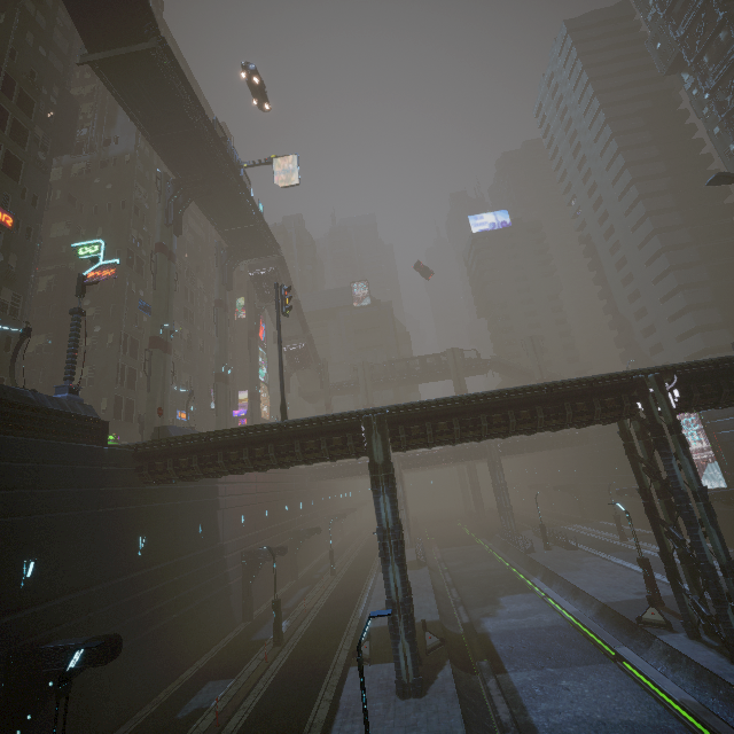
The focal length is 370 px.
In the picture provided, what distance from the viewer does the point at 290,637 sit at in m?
23.8

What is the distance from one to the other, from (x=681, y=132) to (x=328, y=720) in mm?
81229

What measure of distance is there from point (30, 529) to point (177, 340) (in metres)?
34.4

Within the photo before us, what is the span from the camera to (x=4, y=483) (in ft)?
42.0

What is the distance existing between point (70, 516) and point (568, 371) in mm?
81903

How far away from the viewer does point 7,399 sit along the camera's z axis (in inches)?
545

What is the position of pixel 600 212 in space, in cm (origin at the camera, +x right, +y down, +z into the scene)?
(3998, -2643, 6288)

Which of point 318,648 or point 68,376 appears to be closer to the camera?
point 68,376

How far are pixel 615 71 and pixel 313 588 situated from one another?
87.4 metres

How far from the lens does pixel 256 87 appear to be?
35625 millimetres

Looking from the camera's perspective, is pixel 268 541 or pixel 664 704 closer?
pixel 664 704

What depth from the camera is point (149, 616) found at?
18.6 m

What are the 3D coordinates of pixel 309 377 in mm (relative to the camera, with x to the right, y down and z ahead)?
(-10455, 1967, 66250)

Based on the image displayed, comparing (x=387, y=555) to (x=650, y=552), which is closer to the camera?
(x=387, y=555)

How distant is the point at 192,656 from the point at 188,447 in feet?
43.7

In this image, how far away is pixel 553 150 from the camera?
2950 inches

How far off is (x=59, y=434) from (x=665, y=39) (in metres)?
69.9

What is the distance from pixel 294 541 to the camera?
40219 millimetres

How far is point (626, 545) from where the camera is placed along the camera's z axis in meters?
35.5

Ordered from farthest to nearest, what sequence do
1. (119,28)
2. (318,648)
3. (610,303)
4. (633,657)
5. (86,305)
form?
1. (610,303)
2. (86,305)
3. (119,28)
4. (318,648)
5. (633,657)

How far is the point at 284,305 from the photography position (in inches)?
958

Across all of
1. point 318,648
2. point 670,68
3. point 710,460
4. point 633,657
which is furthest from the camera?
point 670,68

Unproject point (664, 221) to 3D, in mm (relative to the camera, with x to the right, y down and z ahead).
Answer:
(41966, -20457, 51750)
